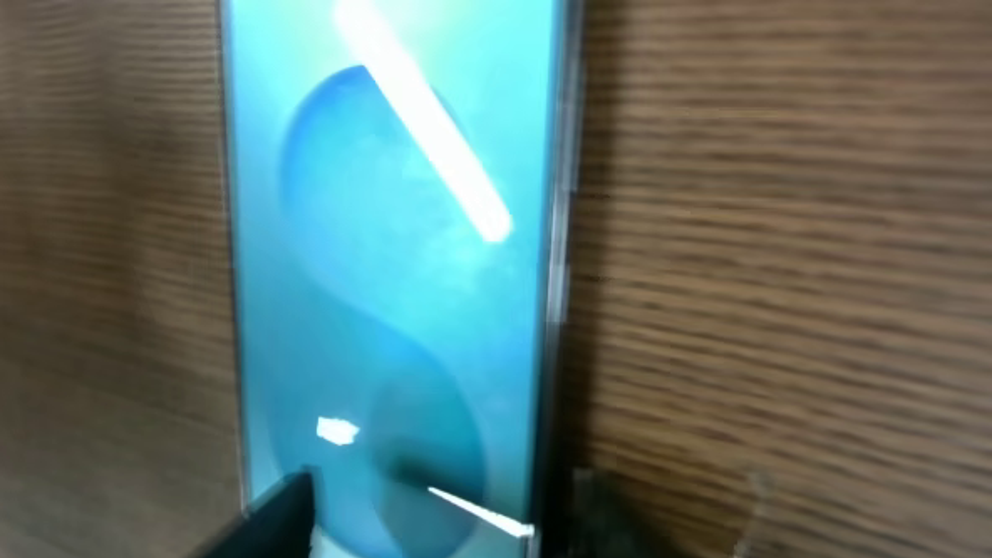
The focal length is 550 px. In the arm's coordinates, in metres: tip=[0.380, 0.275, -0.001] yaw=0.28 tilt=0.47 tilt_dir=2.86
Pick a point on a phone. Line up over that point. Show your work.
Phone: pixel (401, 101)
Spot straight below the gripper: (454, 494)
Offset right in the picture ≈ -0.010 m
Offset up in the picture ≈ 0.067 m
Picture right, in the arm's axes = (cos(yaw), sin(yaw)) = (cos(0.28), sin(0.28)) = (0.961, 0.276)
Picture up, in the arm's axes = (-sin(yaw), cos(yaw)) = (-0.276, 0.961)
Move = offset right × picture right + offset up × picture up = -0.010 × (0.961, 0.276) + 0.067 × (-0.276, 0.961) = (-0.028, 0.062) m
New position = tip + move = (0.380, 0.275) + (-0.028, 0.062) = (0.352, 0.337) m
Distance to move = √((-0.028)² + 0.062²) = 0.068 m
Lined up before the move (within 0.02 m)? 0.068 ≥ 0.02, so no
